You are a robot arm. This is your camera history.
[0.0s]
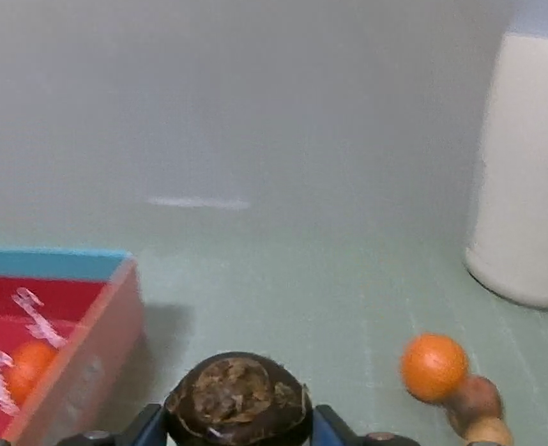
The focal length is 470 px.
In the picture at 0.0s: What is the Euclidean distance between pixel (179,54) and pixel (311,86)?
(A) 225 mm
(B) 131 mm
B
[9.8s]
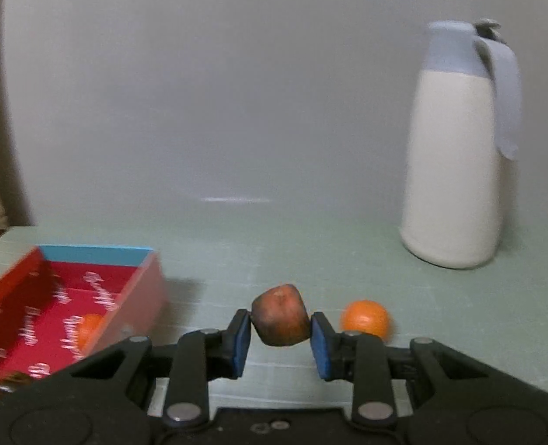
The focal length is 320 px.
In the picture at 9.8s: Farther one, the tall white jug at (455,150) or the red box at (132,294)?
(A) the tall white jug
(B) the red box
A
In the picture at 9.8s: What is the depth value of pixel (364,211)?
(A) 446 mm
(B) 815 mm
A
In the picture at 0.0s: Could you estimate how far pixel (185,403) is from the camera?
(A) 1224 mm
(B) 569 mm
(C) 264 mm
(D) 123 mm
D
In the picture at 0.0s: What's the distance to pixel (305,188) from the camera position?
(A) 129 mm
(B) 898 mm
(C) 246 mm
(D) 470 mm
D
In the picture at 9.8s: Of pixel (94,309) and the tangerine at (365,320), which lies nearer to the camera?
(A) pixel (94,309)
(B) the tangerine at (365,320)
B
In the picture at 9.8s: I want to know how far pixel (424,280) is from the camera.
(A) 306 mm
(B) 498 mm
A
